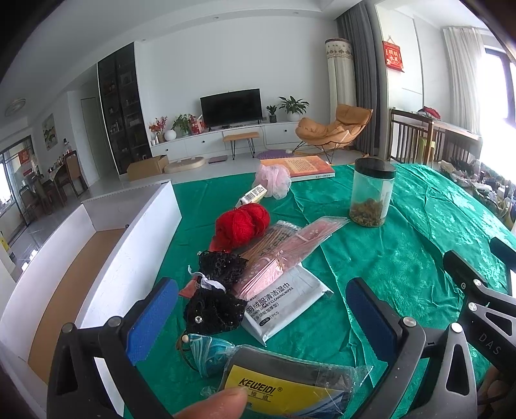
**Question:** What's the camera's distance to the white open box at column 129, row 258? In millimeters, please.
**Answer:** Somewhere near 231 millimeters.

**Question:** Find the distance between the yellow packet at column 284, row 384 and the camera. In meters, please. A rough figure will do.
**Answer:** I'd estimate 0.12 meters.

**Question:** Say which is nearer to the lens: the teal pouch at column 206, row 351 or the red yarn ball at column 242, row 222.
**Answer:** It looks like the teal pouch is nearer.

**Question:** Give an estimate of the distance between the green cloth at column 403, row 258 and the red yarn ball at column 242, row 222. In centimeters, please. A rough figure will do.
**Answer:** They're about 28 centimeters apart.

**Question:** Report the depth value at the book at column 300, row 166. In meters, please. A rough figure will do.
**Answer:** It's roughly 0.59 meters from the lens.

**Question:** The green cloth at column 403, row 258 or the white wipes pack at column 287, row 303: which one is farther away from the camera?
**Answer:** That would be the green cloth.

